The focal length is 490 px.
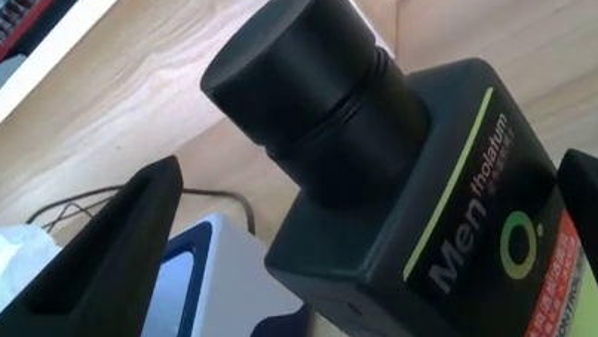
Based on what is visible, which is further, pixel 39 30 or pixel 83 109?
pixel 39 30

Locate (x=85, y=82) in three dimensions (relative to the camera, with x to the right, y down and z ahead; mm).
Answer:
(-223, -90, 532)

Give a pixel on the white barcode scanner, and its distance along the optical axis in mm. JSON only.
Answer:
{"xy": [208, 312], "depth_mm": 192}

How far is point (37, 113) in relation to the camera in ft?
1.890

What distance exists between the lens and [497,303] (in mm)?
97

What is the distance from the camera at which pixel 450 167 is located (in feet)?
0.300

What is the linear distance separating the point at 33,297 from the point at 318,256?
0.049 m

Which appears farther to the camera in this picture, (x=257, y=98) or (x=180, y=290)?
(x=180, y=290)

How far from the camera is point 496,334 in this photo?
96mm

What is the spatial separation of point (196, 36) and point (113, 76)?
0.361ft

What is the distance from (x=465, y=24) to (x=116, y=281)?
0.295m

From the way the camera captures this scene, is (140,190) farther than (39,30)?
No

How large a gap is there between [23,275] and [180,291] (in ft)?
0.792

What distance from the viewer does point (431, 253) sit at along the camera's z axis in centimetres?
8.7

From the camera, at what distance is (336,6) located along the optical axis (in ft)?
0.265

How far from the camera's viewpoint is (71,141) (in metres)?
0.619

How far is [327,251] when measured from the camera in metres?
0.093

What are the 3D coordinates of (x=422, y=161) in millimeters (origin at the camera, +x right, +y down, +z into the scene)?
(24, -1, 91)
